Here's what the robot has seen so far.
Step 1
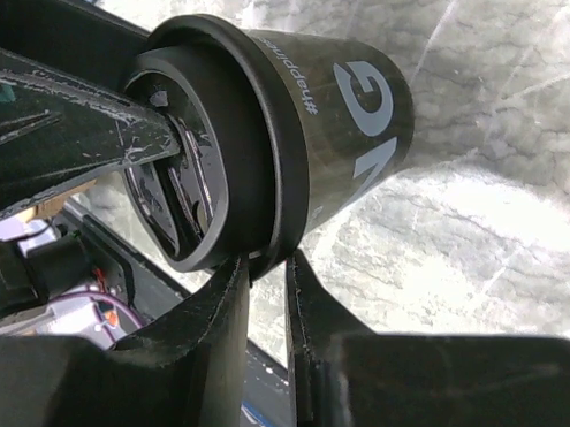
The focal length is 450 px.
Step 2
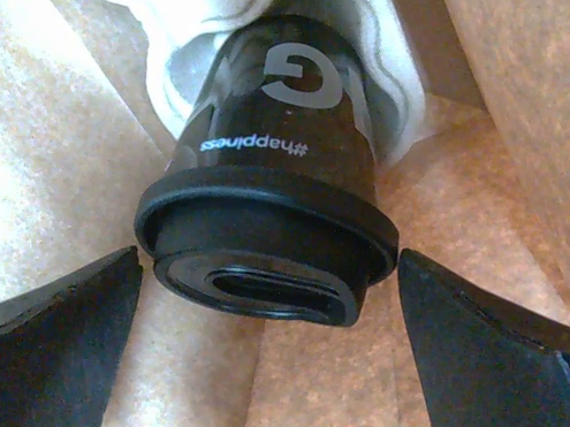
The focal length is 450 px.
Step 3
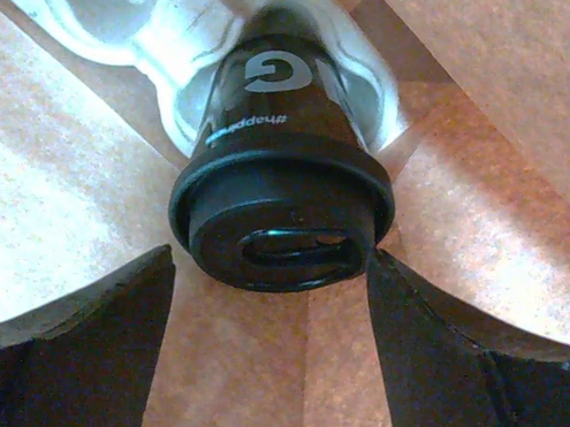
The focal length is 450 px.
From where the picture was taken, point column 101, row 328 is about 3.7 inches away.
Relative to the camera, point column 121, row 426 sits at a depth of 4.2 inches.
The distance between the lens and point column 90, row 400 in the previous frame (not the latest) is 4.5 inches.
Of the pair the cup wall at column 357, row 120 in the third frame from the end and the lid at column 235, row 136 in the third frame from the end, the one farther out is the cup wall.
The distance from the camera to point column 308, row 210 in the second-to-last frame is 4.5 inches.
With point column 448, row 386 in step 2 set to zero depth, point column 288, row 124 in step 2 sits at 1.2 inches.
